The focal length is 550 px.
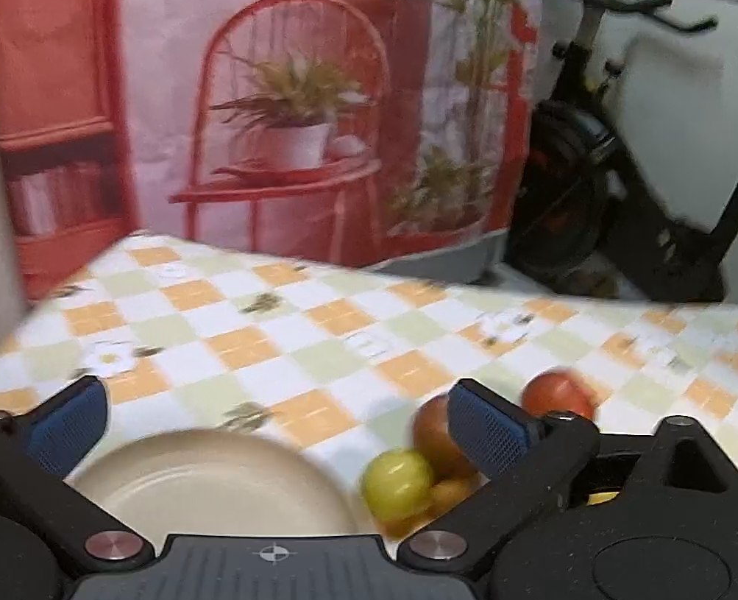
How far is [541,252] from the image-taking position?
1.574 meters

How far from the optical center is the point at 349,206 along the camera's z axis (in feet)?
3.790

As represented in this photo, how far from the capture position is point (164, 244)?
2.189 ft

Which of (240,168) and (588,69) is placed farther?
(588,69)

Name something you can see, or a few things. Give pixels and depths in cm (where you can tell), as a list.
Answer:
- small orange fruit (452, 492)
- checked tablecloth (287, 330): 53.7 cm
- red-brown apple (434, 430)
- red apple (559, 394): 40.3 cm

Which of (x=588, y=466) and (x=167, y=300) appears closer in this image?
(x=588, y=466)

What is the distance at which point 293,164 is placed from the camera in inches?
40.19

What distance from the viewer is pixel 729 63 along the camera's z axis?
46.78 inches

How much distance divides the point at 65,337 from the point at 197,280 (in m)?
0.172

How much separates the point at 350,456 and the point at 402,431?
0.051 m

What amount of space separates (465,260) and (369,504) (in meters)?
1.204

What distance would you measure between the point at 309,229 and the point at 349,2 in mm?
459

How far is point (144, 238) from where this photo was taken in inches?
26.70

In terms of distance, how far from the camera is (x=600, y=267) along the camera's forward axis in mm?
1522

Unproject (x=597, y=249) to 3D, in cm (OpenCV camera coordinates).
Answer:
(65.9, -12.9, 147.9)

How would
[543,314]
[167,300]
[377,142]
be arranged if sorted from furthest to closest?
[377,142] > [543,314] > [167,300]

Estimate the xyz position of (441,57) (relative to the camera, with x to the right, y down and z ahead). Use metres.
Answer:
(0.172, -0.523, 1.120)

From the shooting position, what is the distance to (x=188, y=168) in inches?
35.00
